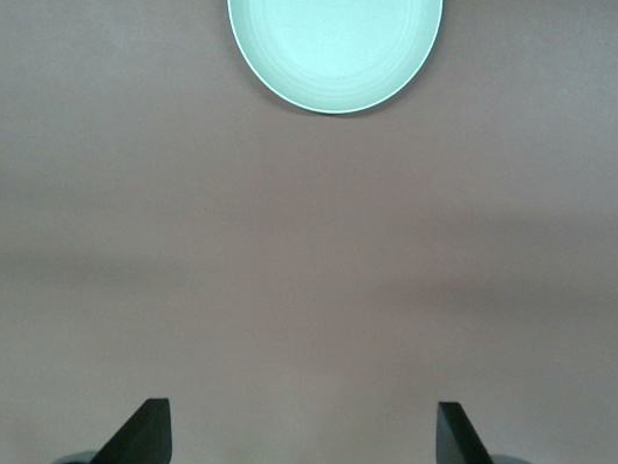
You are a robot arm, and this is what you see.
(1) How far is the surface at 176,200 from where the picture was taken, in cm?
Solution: 57 centimetres
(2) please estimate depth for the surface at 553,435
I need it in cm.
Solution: 63 centimetres
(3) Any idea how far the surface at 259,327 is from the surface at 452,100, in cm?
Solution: 37 centimetres
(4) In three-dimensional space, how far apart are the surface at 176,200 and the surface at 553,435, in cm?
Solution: 62 centimetres
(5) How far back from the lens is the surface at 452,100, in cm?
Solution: 52 centimetres
